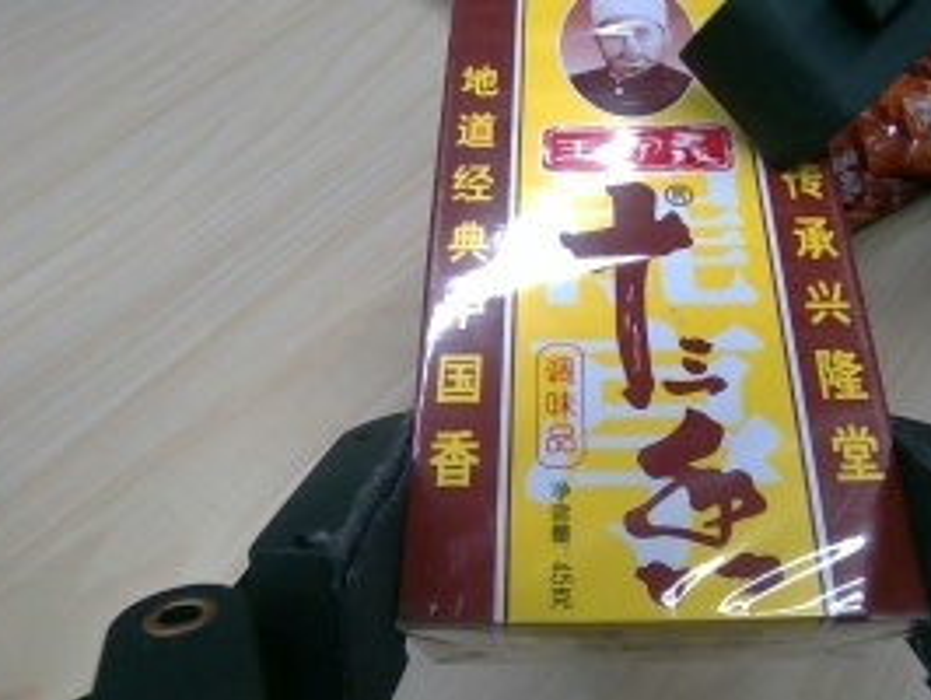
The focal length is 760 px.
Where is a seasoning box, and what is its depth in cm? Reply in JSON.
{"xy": [659, 502], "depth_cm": 7.7}
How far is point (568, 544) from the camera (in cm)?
7.5
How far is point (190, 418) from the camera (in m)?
0.204
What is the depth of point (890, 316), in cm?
19.5
